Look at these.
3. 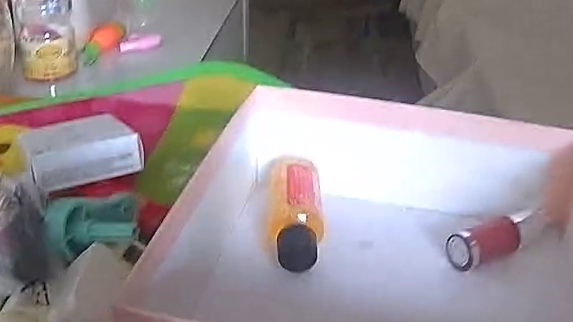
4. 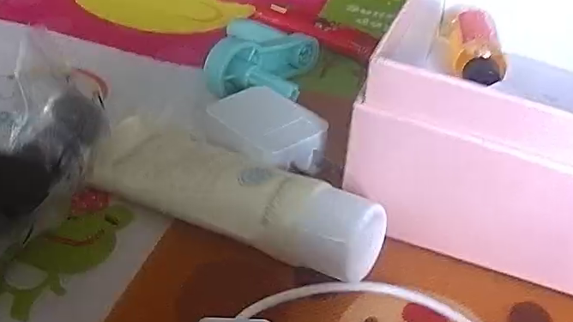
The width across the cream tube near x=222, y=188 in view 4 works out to 3 cm.
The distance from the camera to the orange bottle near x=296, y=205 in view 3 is 34 cm.
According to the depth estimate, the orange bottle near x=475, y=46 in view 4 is 31 cm from the camera.
